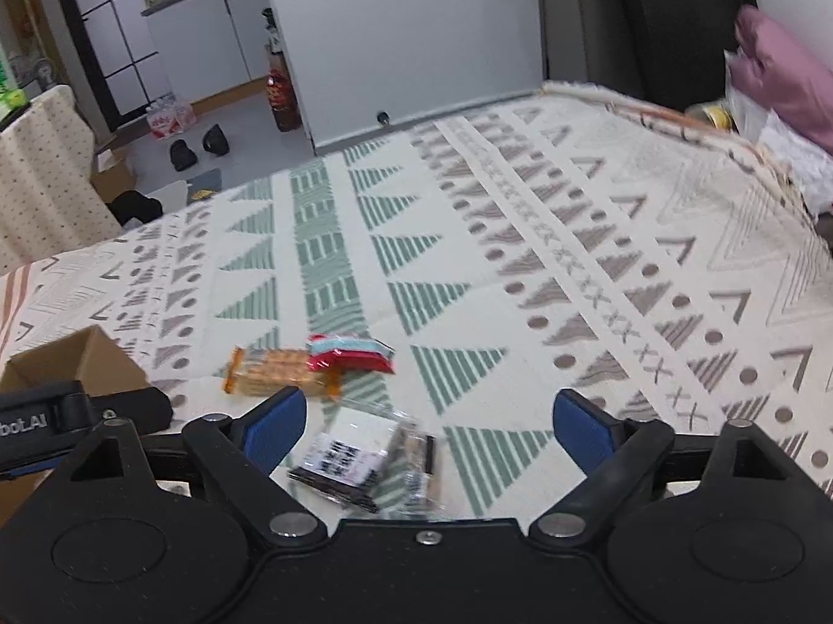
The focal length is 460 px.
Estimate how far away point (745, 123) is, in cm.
48.4
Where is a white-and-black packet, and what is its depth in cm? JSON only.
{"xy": [348, 456], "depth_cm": 28.3}
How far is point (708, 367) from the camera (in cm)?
30.2
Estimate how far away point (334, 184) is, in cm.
59.9
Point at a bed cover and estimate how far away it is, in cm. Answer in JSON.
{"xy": [538, 278], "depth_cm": 41.2}
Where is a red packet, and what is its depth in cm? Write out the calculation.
Position in the image: (348, 355)
Edge pixels: (308, 352), (394, 355)
Size in pixels = sqrt((394 - 308)^2 + (355 - 352)^2) = 86 px
Actual size: about 7.0 cm
Depth = focal length * actual size / size in pixels = 460 * 7.0 / 86 = 37.4 cm
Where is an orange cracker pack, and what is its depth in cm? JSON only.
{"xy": [272, 370], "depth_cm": 35.3}
